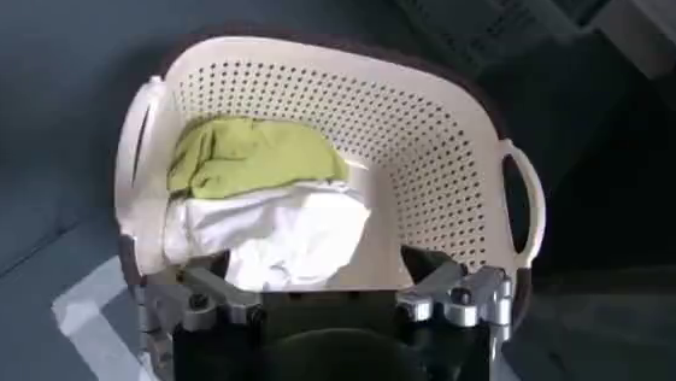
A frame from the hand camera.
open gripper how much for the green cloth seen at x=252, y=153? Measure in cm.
8.7 cm.
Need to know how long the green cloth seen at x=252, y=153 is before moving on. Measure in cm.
20.8 cm.
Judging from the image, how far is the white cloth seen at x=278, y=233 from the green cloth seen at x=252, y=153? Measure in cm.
10.2 cm.
